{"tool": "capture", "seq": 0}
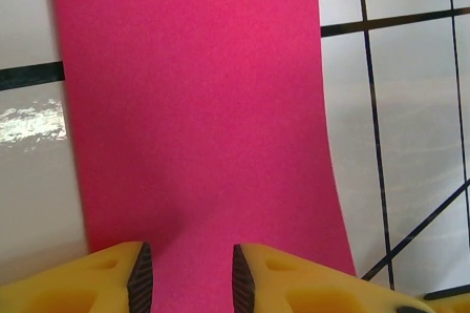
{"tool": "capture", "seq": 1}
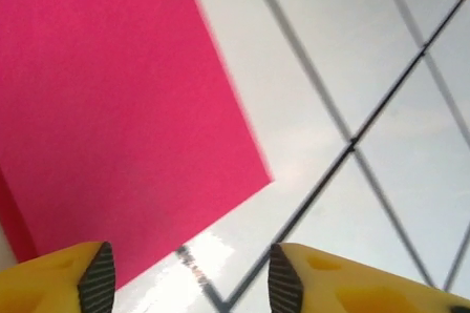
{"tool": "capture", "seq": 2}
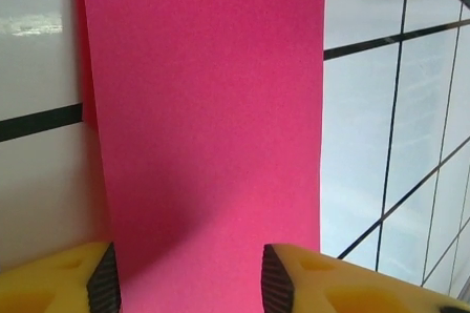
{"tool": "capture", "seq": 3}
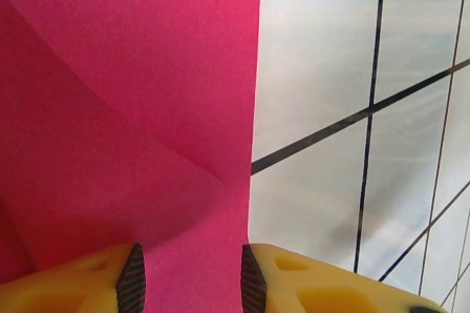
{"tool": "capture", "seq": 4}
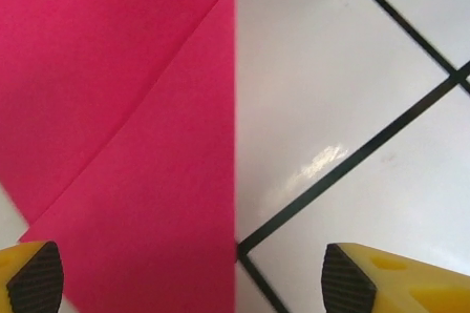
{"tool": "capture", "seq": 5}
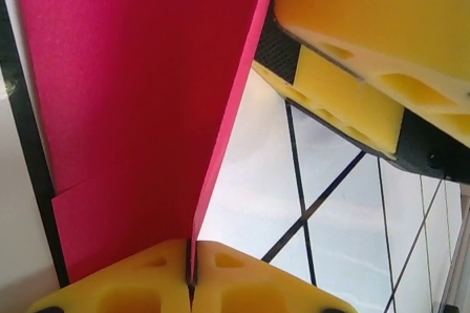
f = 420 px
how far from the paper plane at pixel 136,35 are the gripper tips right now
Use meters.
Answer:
0.052 m.
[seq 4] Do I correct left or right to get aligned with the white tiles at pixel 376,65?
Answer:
Right.
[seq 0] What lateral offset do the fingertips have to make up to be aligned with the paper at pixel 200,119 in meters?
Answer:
0.002 m right.
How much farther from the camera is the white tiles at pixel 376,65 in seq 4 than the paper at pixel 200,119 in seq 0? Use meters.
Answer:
0.041 m.
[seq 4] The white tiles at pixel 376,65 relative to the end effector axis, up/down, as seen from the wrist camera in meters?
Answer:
0.020 m up.
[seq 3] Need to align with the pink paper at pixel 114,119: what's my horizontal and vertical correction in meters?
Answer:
0.015 m left, 0.035 m up.
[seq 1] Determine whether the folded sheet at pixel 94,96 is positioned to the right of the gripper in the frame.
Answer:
Nope.
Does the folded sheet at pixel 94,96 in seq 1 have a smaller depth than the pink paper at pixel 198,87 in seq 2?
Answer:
Nope.
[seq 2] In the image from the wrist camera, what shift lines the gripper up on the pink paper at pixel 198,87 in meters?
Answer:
0.002 m right, 0.030 m up.
